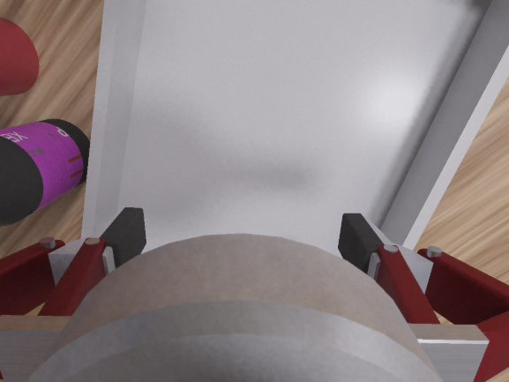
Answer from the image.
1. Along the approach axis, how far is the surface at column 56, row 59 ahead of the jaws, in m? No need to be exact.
Measured along the approach axis, the fingertips are short of the surface at column 56, row 59 by 0.08 m.
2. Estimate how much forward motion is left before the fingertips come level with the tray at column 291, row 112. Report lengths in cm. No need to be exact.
Projected onto the approach axis, the distance from the fingertips to the tray at column 291, row 112 comes to 7 cm.
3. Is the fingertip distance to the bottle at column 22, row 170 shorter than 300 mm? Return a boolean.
true
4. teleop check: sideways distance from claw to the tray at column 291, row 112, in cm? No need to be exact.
The horizontal offset in the image from the tool tip to the tray at column 291, row 112 is 3 cm to the right.
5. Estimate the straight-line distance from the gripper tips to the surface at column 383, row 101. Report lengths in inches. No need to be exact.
The surface at column 383, row 101 lies roughly 4 in from the fingertips.
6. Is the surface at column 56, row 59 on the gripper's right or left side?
In this image, the surface at column 56, row 59 sits on the gripper's left.
